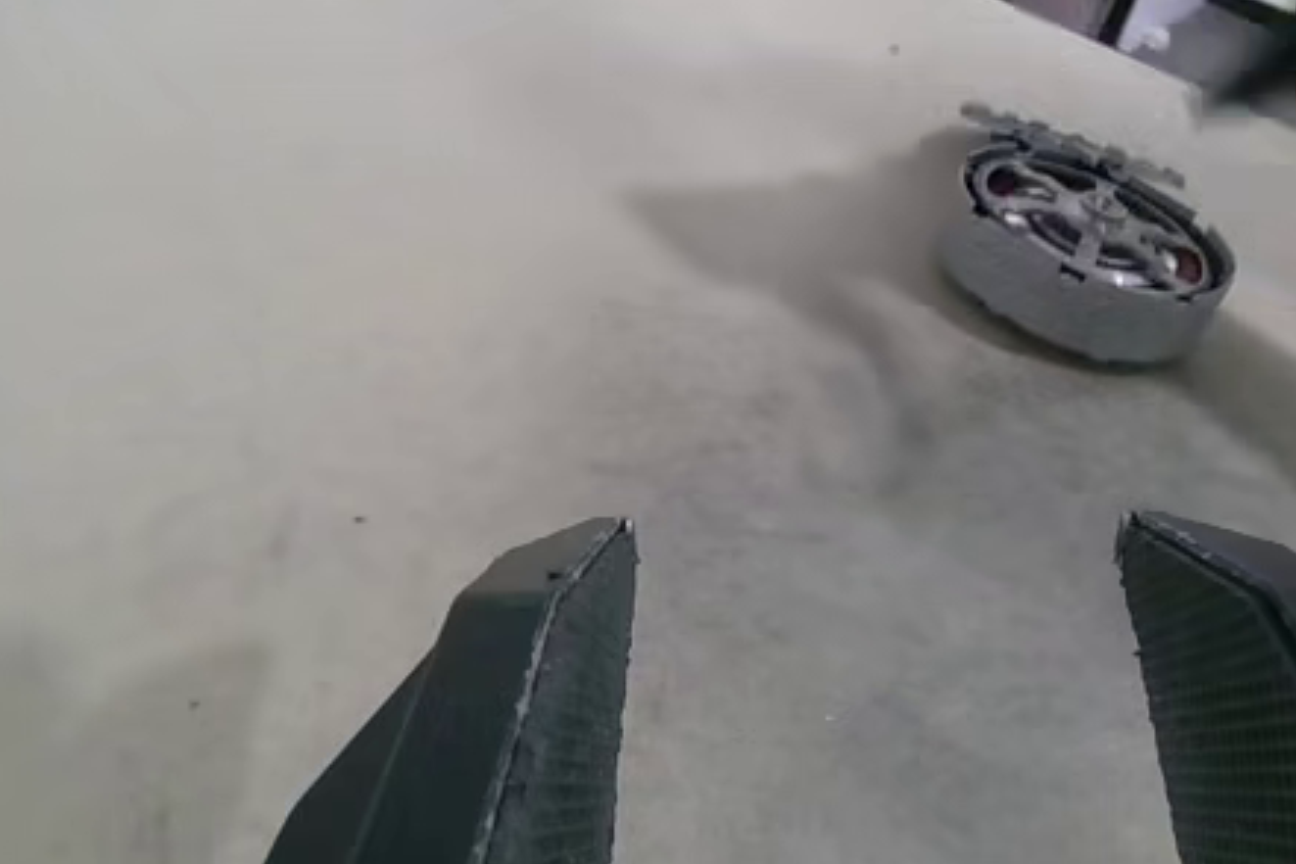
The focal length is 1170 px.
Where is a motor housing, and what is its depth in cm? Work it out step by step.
Position in the image: (1085, 251)
Edge pixels: (972, 211), (1225, 299)
Size in the image = sqrt((1225 - 972)**2 + (299 - 211)**2) = 268 px
Real size ~ 7.4 cm
Distance from the camera = focal length * real size / size in the image = 1170 * 7.4 / 268 = 32.3 cm
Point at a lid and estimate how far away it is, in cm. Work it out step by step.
Position in the image: (1056, 136)
Edge pixels: (966, 169), (1225, 255)
Size in the image = sqrt((1225 - 966)**2 + (255 - 169)**2) = 273 px
Real size ~ 8.0 cm
Distance from the camera = focal length * real size / size in the image = 1170 * 8.0 / 273 = 34.3 cm
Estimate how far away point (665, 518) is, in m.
0.23
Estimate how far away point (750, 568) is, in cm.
23.0
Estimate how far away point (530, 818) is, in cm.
6.9
